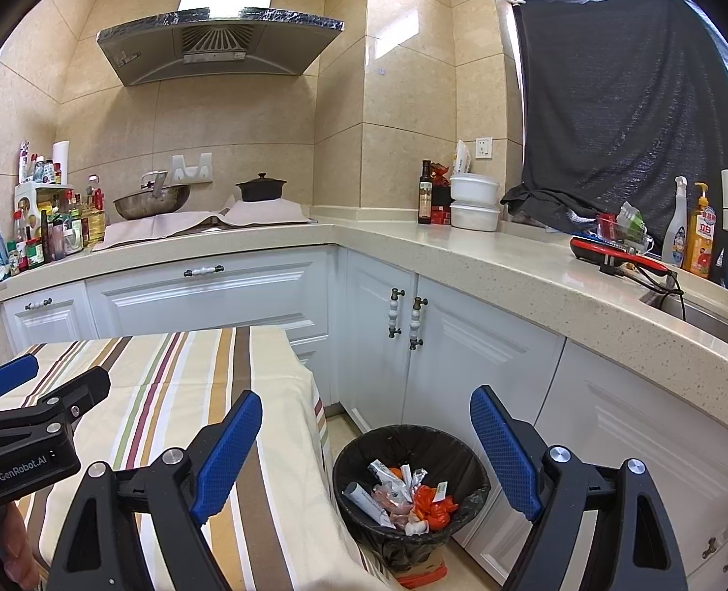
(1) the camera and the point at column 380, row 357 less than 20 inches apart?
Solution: No
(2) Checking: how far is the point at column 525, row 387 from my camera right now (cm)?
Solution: Its depth is about 40.5 centimetres.
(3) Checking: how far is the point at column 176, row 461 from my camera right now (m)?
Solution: About 0.064 metres from the camera.
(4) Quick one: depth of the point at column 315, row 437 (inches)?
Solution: Around 13.4 inches.
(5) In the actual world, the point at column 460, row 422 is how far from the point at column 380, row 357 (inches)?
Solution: 12.1 inches
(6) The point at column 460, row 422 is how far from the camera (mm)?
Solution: Estimated at 542 millimetres.
